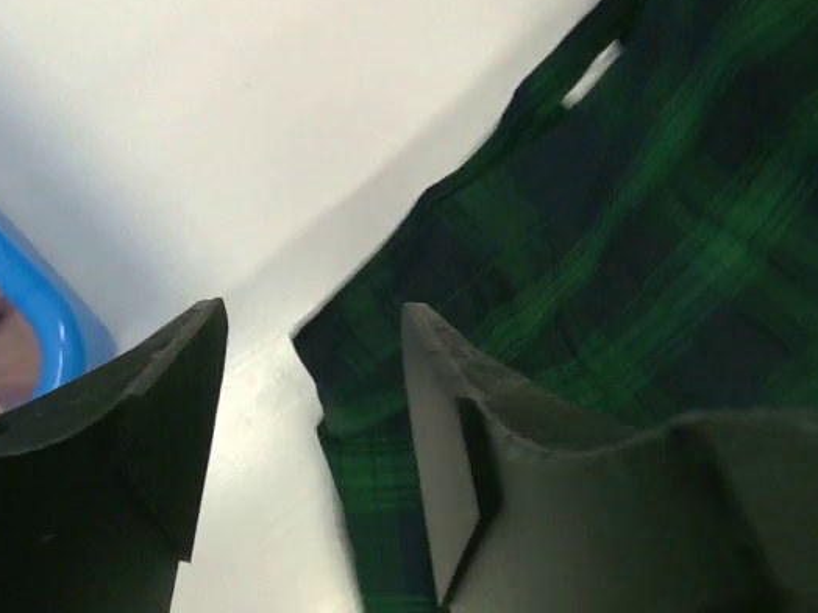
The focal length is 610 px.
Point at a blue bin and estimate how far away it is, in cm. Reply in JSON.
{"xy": [74, 340], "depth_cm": 25.6}
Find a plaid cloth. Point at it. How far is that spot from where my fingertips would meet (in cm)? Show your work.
Where the fingertips would meet: pixel (312, 314), depth ≈ 14.9 cm
Plaid cloth: pixel (629, 247), depth ≈ 34.8 cm
Ahead = object depth - fingertip depth = 34.8 - 14.9 = 19.9 cm
Right of the fingertips ≈ 17.3 cm
Down from the fingertips ≈ -1.6 cm
Straight-line distance = √(ahead² + right² + down²) = √(19.9² + 17.3² + (-1.6)²) = 26.4 cm
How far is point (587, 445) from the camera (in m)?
0.064
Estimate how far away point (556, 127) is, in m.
0.377
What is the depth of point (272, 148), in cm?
38.9
